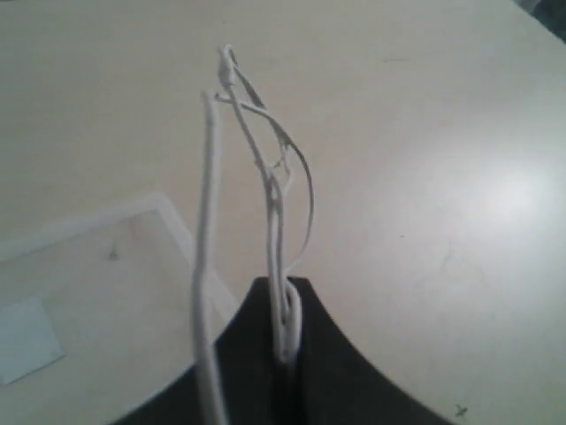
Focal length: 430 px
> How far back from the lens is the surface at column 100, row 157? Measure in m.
roughly 0.258 m
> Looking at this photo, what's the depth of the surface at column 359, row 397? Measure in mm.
roughly 65 mm
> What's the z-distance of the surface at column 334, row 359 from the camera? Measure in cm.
roughly 7.7 cm
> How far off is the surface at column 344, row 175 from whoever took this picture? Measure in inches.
roughly 13.0 in
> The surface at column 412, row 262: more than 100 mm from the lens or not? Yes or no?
yes
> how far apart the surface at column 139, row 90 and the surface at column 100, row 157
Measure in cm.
roughly 6.8 cm
